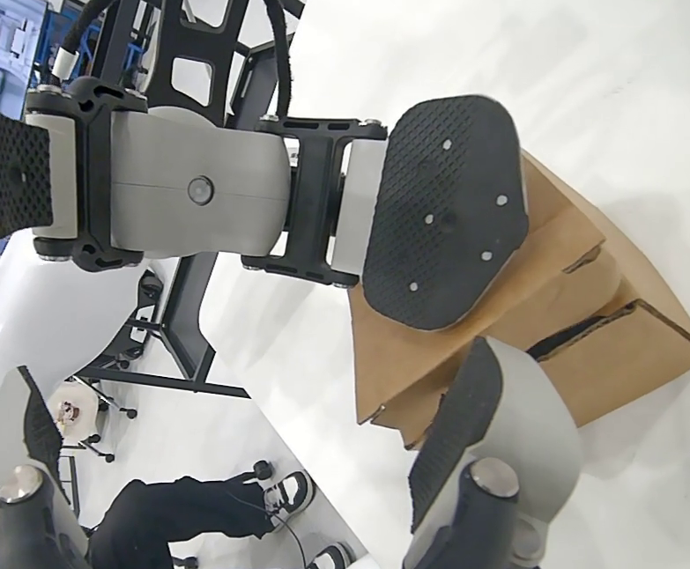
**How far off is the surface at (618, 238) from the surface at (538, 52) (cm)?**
13.3 centimeters

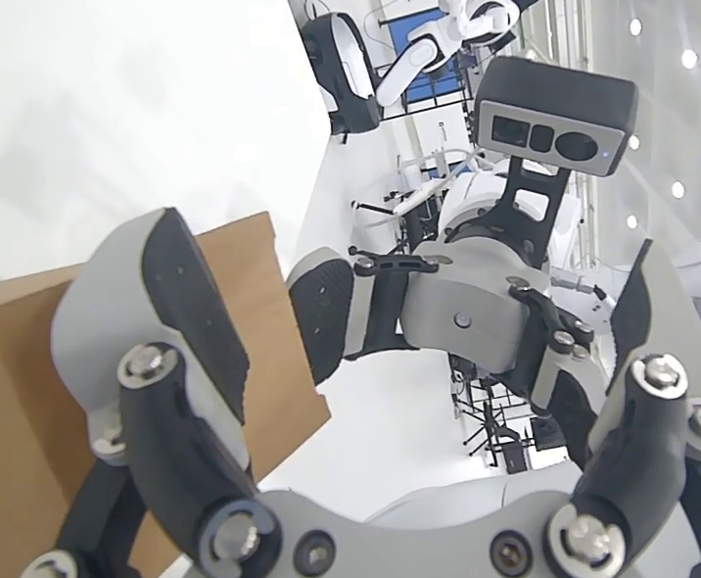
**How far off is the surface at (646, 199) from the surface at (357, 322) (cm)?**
731.9 centimeters

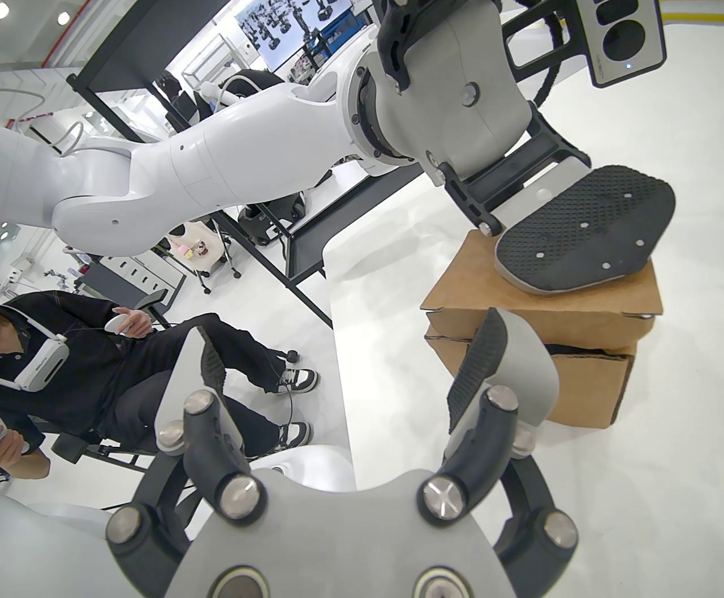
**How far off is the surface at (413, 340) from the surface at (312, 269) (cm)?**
55.8 centimeters

